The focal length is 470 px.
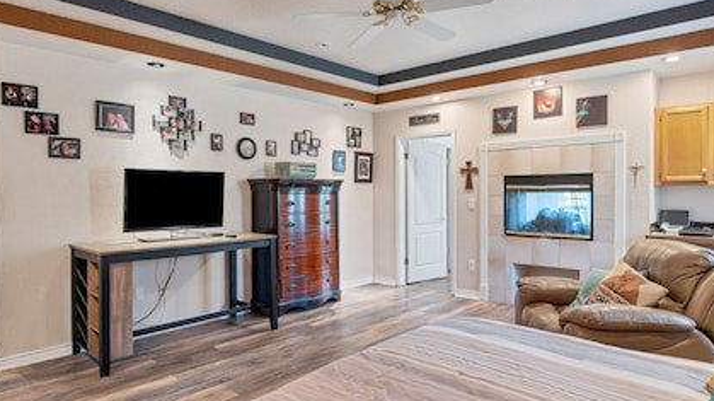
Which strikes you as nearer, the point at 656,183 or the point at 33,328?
the point at 33,328

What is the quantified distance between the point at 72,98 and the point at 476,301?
4.55 meters

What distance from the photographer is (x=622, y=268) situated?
3056 mm

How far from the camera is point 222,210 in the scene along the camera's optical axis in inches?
188

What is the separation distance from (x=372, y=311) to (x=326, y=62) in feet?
8.98

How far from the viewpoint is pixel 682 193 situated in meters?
4.51

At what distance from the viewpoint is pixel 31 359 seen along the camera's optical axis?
3652 millimetres

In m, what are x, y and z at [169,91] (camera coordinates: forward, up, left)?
(4.46, 1.03, 1.76)

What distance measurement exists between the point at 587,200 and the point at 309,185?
2.95 metres

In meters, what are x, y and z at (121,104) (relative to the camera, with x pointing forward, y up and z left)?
(4.14, 0.83, 2.04)

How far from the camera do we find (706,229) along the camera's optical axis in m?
4.20

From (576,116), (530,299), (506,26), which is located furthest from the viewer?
(576,116)

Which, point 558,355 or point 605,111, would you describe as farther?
point 605,111

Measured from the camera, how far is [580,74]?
450 centimetres

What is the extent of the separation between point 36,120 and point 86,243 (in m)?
1.03

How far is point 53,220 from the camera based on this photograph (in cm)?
378

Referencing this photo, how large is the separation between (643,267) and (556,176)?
198cm

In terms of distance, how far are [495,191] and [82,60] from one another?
4270mm

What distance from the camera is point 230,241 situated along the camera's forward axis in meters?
4.22

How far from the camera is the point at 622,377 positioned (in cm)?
164

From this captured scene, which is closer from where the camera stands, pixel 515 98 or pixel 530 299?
pixel 530 299

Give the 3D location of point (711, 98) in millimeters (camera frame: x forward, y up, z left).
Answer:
(4282, 962, -3334)

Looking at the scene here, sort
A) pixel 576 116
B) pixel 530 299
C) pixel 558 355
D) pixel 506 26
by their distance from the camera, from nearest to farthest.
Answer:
pixel 558 355 → pixel 530 299 → pixel 506 26 → pixel 576 116
